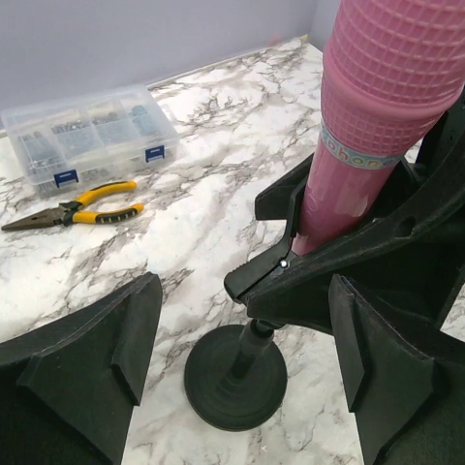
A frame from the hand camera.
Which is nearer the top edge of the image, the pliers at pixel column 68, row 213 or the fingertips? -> the pliers at pixel column 68, row 213
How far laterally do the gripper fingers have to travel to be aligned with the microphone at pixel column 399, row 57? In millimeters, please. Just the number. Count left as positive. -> -44
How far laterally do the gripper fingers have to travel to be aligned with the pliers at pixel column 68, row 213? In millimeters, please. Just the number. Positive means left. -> 232
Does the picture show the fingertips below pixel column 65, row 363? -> no
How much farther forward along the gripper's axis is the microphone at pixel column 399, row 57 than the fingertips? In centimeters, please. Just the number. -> 2.2
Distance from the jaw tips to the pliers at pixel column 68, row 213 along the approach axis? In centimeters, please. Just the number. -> 24.0
